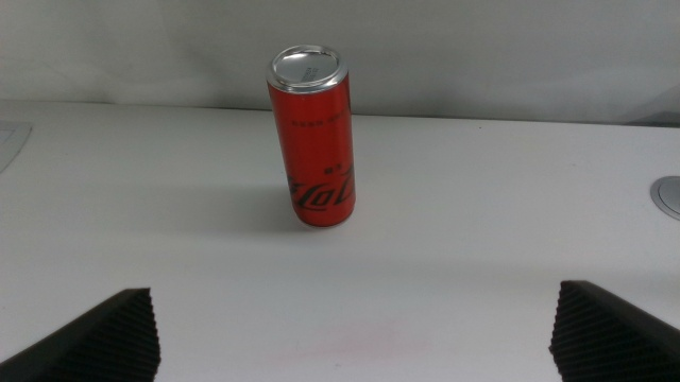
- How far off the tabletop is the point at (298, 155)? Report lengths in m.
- 0.085 metres
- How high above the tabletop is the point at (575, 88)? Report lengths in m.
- 0.022 metres
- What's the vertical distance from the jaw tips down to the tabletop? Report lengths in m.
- 0.214 metres
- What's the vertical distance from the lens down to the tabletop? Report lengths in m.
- 0.322 metres
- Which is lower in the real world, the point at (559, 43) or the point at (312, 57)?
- The point at (559, 43)
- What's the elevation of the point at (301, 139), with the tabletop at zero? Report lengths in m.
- 0.103 metres
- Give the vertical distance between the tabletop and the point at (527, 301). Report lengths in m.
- 0.000 metres
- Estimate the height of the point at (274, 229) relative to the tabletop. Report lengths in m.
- 0.000 metres
